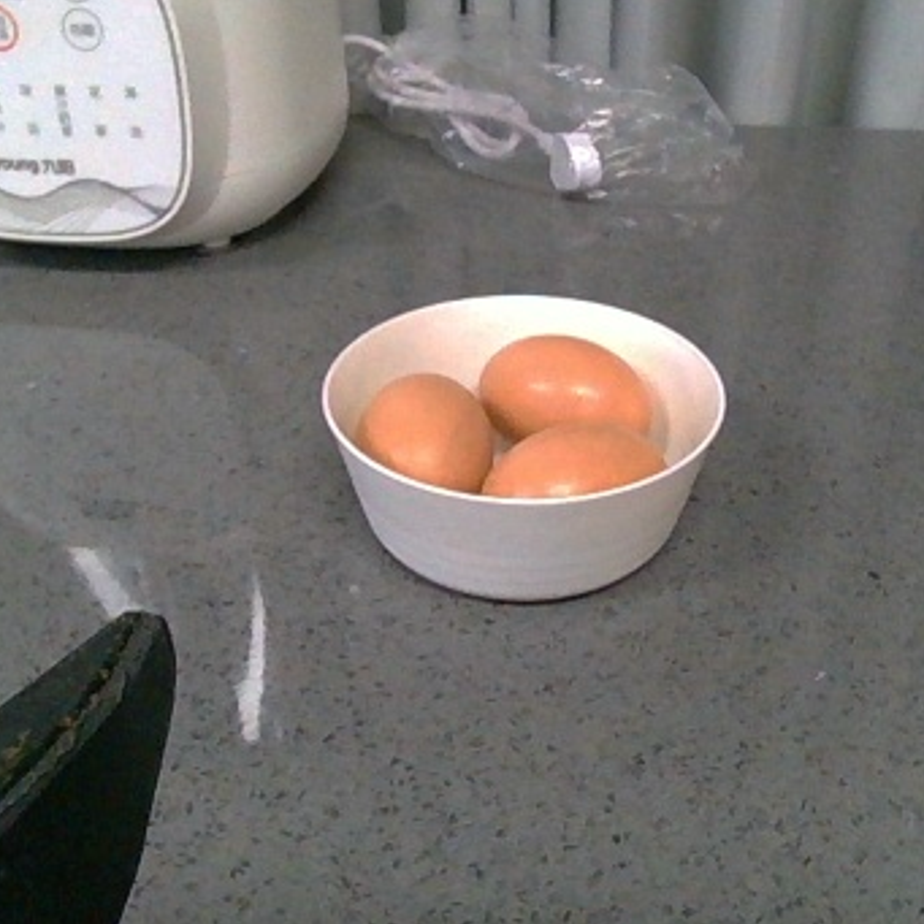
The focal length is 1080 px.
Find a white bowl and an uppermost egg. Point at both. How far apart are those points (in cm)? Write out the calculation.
White bowl: at (491, 548), depth ≈ 28.6 cm
Uppermost egg: at (546, 380), depth ≈ 34.1 cm
Difference in the image plane ≈ 4.8 cm
Depth difference = 34.1 − 28.6 = 5.5 cm
Straight-line distance = √(difference in the image plane² + depth difference²) = √(4.8² + 5.5²) = 7.3 cm
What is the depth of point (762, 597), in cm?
31.3
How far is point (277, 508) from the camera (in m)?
0.35
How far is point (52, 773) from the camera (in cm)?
7.7
